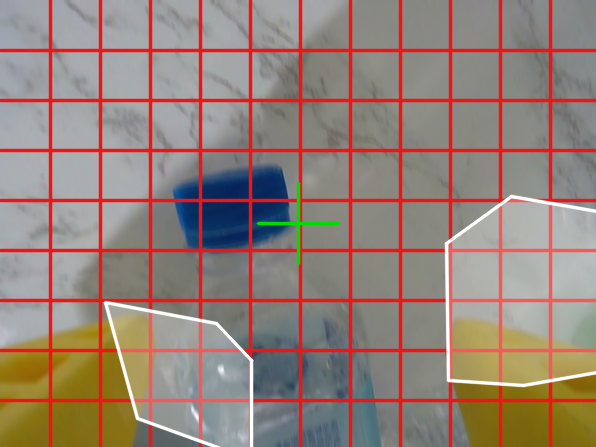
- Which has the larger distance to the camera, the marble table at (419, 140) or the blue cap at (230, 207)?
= marble table
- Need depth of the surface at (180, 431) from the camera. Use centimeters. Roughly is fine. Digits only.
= 14
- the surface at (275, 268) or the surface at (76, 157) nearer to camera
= surface at (76, 157)
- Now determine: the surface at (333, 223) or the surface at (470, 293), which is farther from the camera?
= surface at (470, 293)
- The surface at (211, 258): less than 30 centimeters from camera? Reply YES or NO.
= YES
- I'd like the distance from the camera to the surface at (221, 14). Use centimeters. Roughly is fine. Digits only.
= 12
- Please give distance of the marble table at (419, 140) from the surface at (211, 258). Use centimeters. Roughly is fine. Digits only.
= 10
